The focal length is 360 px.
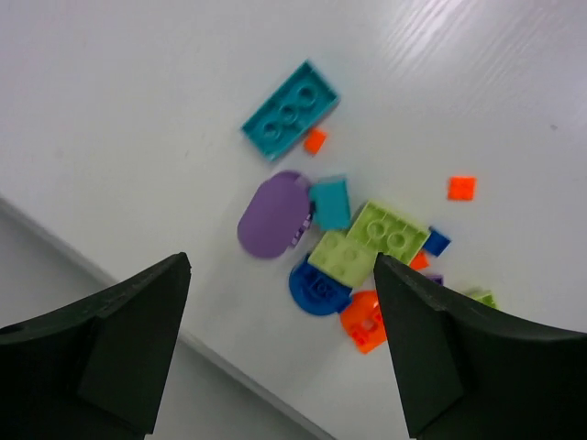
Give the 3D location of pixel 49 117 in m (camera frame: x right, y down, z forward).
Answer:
(-0.202, -0.084, 0.291)

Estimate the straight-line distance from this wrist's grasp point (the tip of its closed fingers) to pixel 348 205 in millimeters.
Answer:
106

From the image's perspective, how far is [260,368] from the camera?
12.59 inches

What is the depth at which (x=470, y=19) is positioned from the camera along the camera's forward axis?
219mm

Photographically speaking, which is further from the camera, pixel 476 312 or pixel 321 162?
pixel 321 162

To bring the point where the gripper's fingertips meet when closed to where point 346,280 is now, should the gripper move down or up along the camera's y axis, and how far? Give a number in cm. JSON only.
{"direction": "down", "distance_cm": 2.5}

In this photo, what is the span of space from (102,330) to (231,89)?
21.1 cm

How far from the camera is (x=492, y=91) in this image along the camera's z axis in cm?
22.7

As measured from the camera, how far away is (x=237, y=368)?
325 millimetres

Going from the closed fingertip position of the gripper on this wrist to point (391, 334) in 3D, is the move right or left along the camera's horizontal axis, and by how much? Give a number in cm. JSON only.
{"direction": "right", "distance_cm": 4.0}

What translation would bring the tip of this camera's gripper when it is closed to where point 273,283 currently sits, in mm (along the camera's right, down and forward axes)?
(-12, 33, 145)

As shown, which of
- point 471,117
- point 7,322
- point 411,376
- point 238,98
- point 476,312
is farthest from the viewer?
point 7,322

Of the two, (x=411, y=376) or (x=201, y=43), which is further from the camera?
(x=201, y=43)

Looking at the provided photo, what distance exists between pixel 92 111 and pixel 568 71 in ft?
1.097

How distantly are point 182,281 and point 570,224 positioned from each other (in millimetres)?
251

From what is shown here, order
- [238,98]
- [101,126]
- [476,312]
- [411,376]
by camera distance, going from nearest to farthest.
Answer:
[476,312], [411,376], [238,98], [101,126]

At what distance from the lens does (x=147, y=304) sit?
10.9cm

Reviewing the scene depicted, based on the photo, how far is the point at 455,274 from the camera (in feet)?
0.864

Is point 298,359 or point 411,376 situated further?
point 298,359

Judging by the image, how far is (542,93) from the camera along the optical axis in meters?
0.223

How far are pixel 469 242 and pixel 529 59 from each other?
4.82 inches

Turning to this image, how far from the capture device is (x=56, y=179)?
12.03 inches

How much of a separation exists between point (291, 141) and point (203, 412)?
28.1 centimetres

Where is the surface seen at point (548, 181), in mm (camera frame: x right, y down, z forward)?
(167, -26, 235)

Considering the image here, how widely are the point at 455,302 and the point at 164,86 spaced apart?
0.254m

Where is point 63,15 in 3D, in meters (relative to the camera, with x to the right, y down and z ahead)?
(-0.174, -0.154, 0.266)

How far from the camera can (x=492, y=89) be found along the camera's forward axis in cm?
22.7
